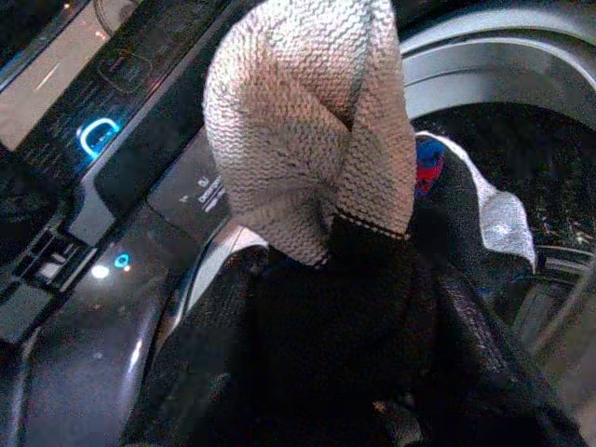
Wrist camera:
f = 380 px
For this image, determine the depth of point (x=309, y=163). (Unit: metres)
That's 0.061 metres.
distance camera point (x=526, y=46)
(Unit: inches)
11.6 inches or so.
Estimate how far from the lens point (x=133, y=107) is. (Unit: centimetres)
About 32.0 centimetres from the camera.
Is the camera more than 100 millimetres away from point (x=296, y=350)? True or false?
False.
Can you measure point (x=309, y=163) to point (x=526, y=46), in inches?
Best guess: 12.6 inches.
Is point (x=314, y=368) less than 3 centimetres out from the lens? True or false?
False.
